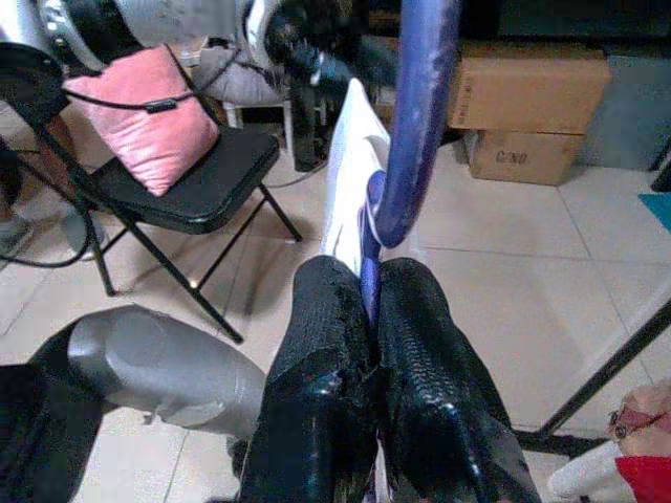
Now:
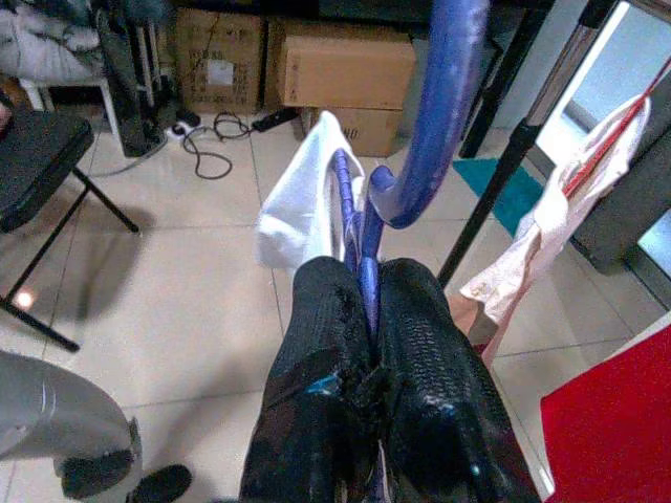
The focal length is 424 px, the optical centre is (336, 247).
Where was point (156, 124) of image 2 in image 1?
[325, 141]
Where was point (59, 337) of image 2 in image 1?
[229, 328]
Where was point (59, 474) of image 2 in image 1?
[231, 453]
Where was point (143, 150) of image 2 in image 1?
[311, 165]
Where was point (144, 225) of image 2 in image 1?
[306, 236]
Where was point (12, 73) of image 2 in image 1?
[219, 97]
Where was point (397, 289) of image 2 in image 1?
on the gripper
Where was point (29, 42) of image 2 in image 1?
[235, 71]
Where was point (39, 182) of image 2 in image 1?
[235, 192]
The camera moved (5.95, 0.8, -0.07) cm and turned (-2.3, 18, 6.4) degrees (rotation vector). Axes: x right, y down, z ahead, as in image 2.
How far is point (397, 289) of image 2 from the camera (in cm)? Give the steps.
Match in image 1: it moves with the camera, so can't triangulate
Depth ≈ 7.9 cm
